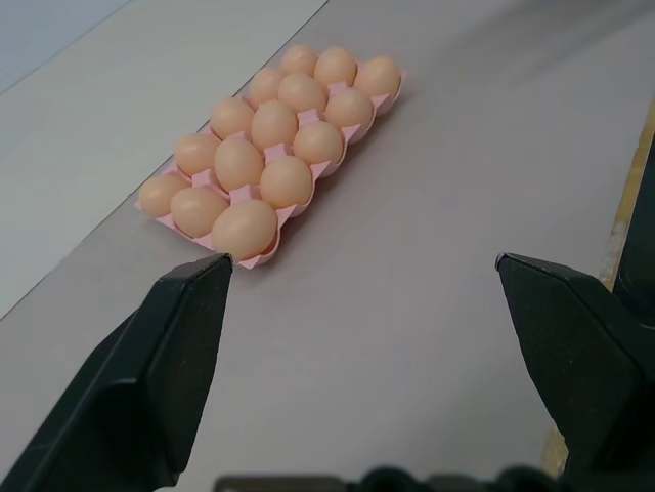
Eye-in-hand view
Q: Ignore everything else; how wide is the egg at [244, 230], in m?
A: roughly 0.047 m
